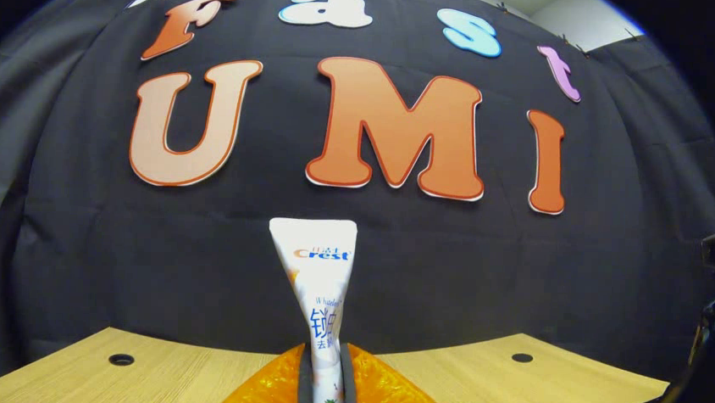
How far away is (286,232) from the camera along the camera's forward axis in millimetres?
126

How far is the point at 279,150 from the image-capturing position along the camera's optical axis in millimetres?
495

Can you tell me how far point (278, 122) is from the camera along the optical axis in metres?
0.497

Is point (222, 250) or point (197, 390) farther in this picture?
point (222, 250)

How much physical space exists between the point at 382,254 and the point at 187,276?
399 millimetres

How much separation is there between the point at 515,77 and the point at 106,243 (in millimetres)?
1189

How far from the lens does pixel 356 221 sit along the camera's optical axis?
514 mm

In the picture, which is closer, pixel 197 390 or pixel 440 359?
pixel 197 390

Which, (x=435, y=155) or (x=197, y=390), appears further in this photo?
(x=435, y=155)

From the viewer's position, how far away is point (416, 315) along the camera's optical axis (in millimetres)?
531

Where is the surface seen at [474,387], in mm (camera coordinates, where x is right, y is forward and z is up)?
(239, 361, -380)

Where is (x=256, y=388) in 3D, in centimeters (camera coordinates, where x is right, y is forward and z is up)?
(-3.5, 7.0, -7.5)

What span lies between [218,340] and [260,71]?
662mm

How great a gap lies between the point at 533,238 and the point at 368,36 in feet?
2.283

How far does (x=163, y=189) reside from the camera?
44.5 cm

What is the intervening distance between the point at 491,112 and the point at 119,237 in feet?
3.094

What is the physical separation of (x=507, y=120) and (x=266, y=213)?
64.3cm

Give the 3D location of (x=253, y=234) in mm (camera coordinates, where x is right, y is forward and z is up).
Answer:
(-194, 477, -67)

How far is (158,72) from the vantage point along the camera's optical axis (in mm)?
457

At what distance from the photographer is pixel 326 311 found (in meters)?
0.108

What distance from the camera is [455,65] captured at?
1.963 feet
